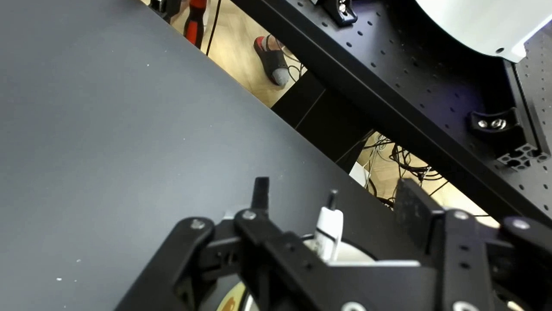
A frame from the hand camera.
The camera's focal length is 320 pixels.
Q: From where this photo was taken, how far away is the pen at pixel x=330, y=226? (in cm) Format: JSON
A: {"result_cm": 15.1}
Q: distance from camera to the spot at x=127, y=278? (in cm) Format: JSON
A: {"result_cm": 19.7}
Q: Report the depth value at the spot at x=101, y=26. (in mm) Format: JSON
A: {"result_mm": 285}
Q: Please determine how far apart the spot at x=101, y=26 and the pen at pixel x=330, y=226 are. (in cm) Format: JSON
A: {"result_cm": 27.2}
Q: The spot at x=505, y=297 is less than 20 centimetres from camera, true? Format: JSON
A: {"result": true}
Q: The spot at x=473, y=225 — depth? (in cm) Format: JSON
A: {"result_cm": 11.5}
